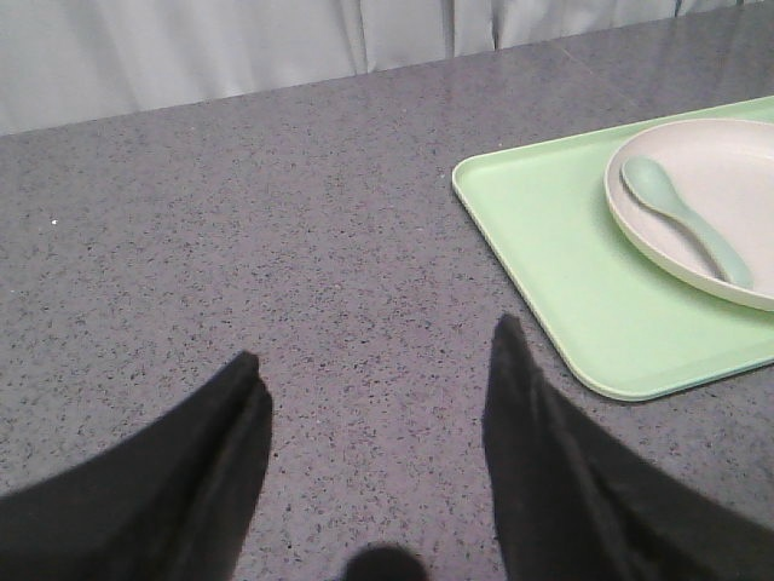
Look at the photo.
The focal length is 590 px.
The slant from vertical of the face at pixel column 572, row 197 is 89 deg.
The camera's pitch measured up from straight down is 45 deg.
